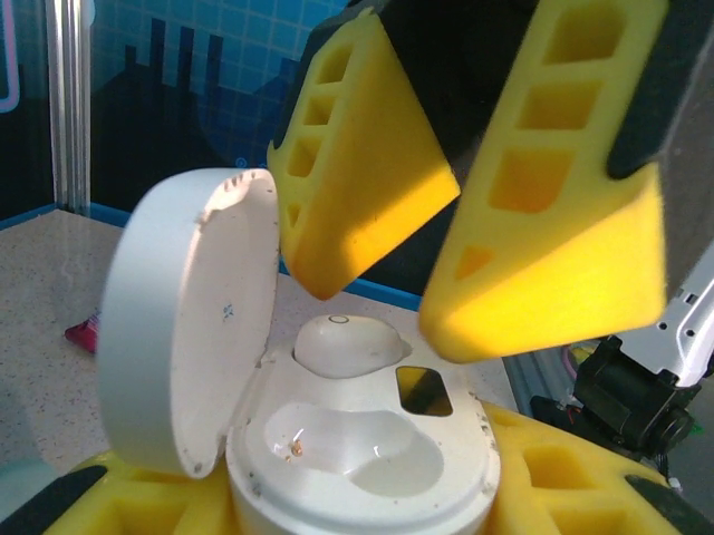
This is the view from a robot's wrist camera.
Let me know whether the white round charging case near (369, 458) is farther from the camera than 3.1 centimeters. yes
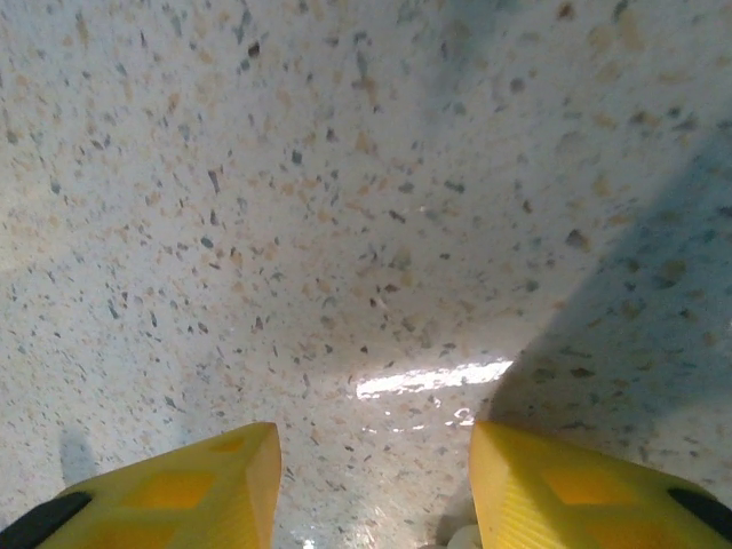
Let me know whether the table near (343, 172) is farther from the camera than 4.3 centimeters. yes
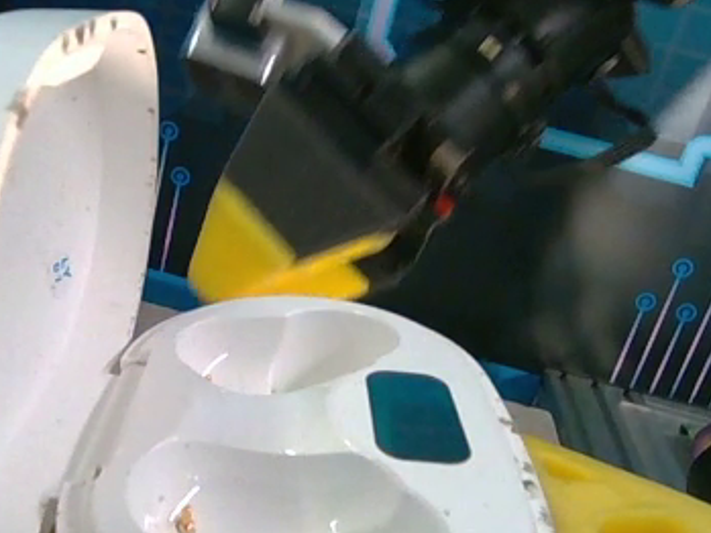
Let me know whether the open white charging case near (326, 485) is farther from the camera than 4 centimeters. yes
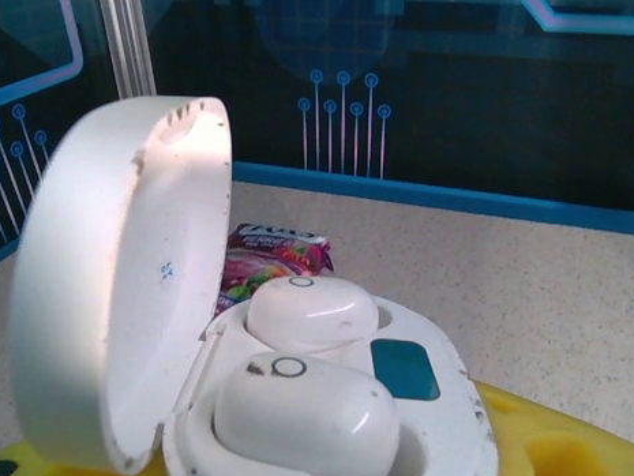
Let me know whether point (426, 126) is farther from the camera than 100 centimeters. no
